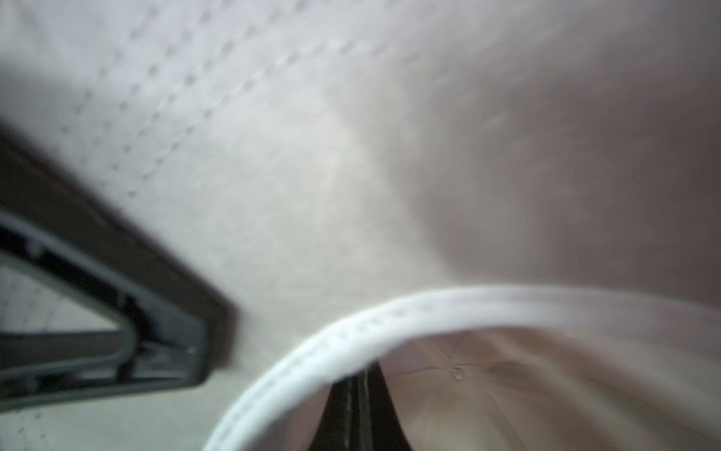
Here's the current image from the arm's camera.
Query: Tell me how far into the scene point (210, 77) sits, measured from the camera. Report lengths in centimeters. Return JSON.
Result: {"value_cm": 3.8}
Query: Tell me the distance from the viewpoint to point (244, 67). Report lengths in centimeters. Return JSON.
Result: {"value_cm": 3.8}
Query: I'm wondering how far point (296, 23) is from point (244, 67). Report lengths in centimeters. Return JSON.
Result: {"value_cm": 1.0}
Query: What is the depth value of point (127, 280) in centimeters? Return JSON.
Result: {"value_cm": 4.7}
